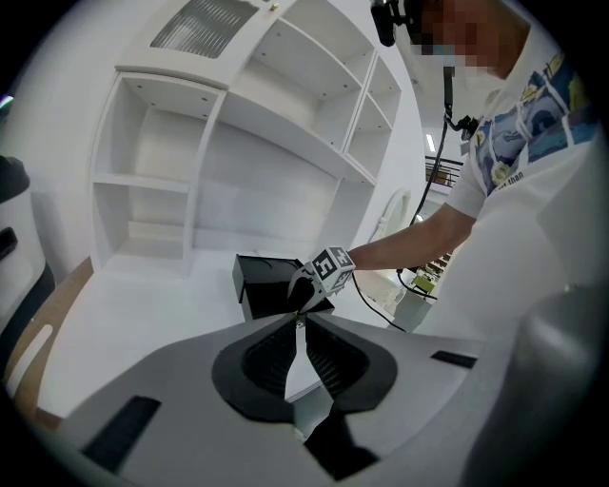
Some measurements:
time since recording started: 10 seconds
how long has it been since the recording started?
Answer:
it's been 10 seconds.
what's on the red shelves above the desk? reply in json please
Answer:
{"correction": "the shelves are white, not red", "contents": "they look empty"}
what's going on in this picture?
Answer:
a person in a white shirt with a colourful print is reaching toward a black box on a white desk with shelves, seen from a camera on a gripper.
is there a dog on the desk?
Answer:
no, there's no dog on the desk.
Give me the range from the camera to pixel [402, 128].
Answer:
83.2 centimetres
